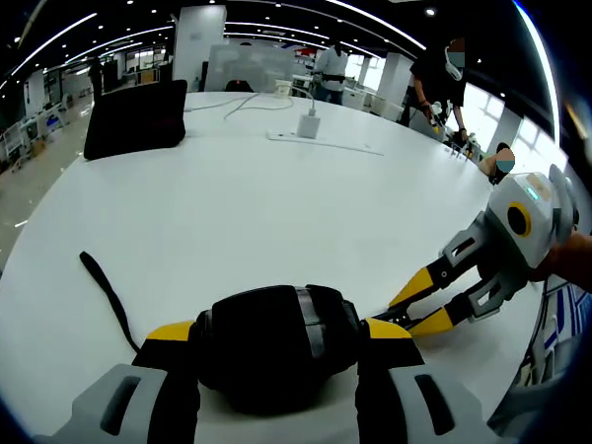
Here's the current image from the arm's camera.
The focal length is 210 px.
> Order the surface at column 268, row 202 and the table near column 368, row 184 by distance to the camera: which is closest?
When the surface at column 268, row 202 and the table near column 368, row 184 are compared by distance to the camera, the closer is the surface at column 268, row 202.
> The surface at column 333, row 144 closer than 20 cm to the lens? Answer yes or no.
no
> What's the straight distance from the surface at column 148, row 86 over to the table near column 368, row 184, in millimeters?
The actual distance between the surface at column 148, row 86 and the table near column 368, row 184 is close to 464 mm.
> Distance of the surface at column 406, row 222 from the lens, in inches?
The depth of the surface at column 406, row 222 is 11.6 in.
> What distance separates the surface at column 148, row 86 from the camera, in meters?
In camera coordinates, the surface at column 148, row 86 has a depth of 0.261 m.
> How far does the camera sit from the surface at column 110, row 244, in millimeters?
The distance from the camera to the surface at column 110, row 244 is 162 mm.
